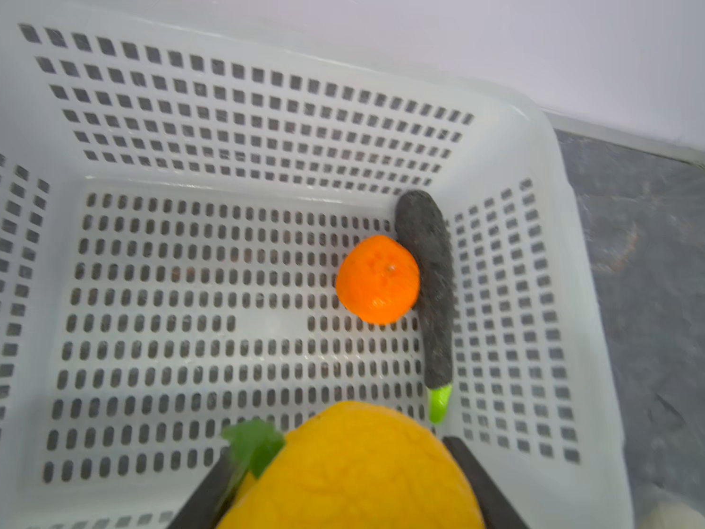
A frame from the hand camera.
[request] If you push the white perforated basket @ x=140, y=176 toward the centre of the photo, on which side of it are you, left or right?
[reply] left
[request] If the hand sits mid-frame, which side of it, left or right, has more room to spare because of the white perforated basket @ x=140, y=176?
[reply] right
